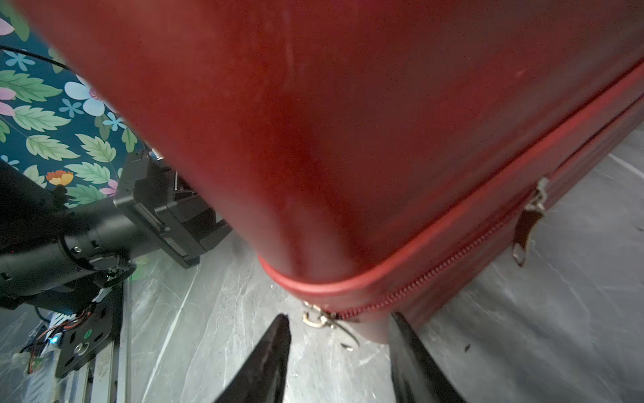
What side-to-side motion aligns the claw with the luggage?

For the luggage: 0.9 centimetres right.

